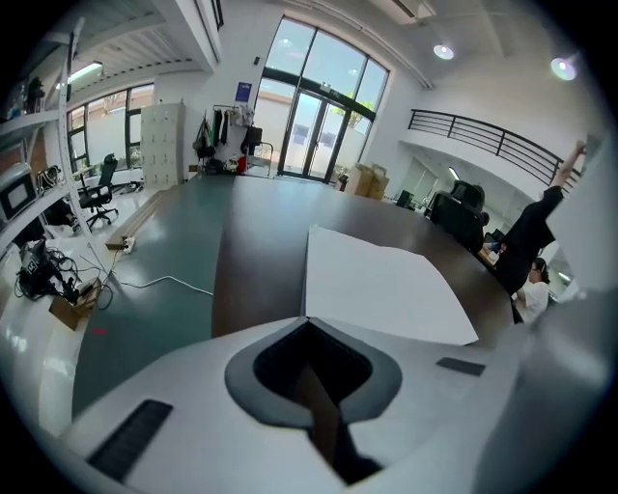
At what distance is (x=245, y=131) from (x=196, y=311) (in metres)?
3.478

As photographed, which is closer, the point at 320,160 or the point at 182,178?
the point at 182,178

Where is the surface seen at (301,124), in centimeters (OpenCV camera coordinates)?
(-14.2, -321.7, 320.2)

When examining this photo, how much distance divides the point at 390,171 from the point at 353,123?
7.431ft

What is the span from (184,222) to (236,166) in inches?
82.04

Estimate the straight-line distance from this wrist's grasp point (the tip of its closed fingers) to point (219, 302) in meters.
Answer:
0.112

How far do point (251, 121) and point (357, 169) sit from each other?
289.7cm

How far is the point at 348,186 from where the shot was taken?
404.3 centimetres

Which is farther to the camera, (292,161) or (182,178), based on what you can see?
(292,161)

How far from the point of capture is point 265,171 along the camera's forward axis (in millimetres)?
3142

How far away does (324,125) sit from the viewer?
338.2 centimetres

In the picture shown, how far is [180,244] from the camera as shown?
3.506 ft

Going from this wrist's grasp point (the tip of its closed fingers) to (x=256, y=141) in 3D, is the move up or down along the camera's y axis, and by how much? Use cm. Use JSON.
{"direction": "up", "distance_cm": 226.1}

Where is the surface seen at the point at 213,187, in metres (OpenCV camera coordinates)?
(-1.640, -1.034, 2.213)

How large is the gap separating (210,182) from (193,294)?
246.4 centimetres

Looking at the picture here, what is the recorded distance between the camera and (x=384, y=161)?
4.356 meters

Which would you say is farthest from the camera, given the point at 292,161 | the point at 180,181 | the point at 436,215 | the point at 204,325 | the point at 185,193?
the point at 292,161

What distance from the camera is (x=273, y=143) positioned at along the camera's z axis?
327.4 centimetres

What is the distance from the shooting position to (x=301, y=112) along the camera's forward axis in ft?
9.785

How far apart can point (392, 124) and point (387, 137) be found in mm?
468

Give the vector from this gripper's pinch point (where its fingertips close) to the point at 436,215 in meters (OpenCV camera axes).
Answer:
(1.138, -0.324, 0.915)

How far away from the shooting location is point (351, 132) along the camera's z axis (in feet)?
12.149

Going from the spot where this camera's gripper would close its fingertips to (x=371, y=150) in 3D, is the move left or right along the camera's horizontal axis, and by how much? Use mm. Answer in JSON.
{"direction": "right", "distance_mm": 2053}

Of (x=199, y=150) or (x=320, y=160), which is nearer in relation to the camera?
(x=199, y=150)

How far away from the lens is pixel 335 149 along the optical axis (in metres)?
3.902

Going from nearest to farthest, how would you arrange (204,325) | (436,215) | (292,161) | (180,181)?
1. (204,325)
2. (436,215)
3. (180,181)
4. (292,161)

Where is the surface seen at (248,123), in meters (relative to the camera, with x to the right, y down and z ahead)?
(-1.213, -2.566, 2.372)
